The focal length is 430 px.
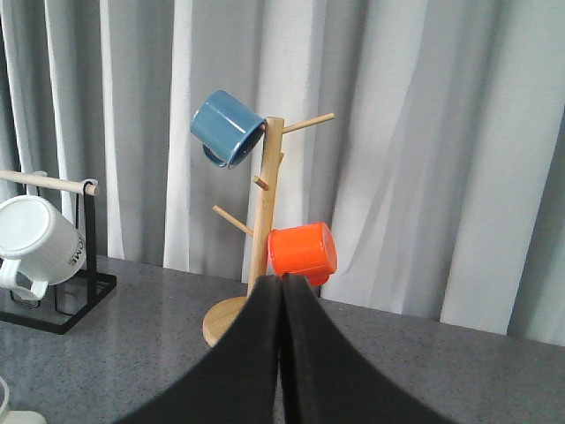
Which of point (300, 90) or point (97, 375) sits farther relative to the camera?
point (300, 90)

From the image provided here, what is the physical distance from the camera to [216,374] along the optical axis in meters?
0.07

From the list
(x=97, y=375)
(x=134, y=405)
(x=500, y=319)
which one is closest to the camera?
(x=134, y=405)

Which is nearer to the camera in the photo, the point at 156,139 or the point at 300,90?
the point at 300,90

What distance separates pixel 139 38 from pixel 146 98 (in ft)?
0.28

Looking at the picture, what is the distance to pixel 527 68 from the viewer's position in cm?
53.4

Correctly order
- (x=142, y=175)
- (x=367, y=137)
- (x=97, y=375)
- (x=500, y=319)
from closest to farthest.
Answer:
(x=97, y=375), (x=367, y=137), (x=500, y=319), (x=142, y=175)

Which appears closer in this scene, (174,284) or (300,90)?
(300,90)

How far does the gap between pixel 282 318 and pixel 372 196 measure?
1.786ft

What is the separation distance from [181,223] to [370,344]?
0.34m

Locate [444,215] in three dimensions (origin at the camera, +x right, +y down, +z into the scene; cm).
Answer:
(24.4, 2.0, 64.7)

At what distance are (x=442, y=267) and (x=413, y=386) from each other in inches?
8.08

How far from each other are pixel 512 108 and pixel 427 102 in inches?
4.01

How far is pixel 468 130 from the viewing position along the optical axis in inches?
23.80

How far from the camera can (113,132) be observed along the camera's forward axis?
66.1cm

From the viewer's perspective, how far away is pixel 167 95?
0.67 meters

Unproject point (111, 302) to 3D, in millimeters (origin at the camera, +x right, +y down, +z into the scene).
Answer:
(-239, 144, 624)

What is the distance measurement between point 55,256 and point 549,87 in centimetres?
62.1

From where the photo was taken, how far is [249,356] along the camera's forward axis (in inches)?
2.93

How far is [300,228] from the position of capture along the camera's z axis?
0.55m

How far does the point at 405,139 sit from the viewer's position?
0.59 metres

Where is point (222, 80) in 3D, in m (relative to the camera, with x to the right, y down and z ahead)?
(-0.083, -0.178, 0.641)

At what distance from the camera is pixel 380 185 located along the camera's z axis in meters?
0.61
